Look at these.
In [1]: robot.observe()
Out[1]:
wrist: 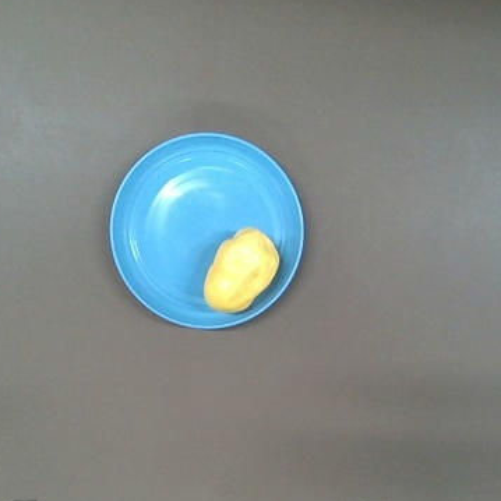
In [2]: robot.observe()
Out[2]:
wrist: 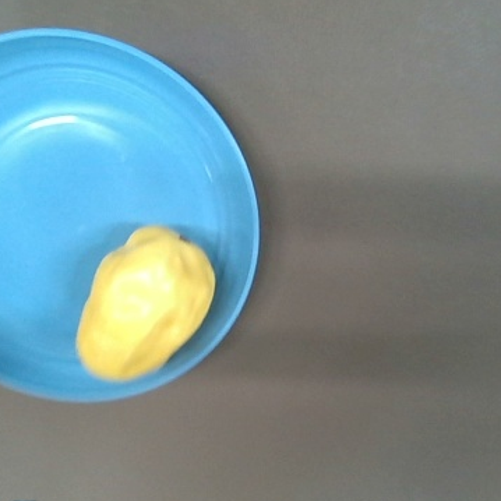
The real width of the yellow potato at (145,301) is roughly 59 mm.
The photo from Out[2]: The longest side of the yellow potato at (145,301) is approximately 87 mm.
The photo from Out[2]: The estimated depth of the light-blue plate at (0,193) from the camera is 294 mm.
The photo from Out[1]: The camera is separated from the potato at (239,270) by 532 mm.
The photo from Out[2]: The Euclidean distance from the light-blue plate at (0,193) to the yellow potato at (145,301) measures 105 mm.
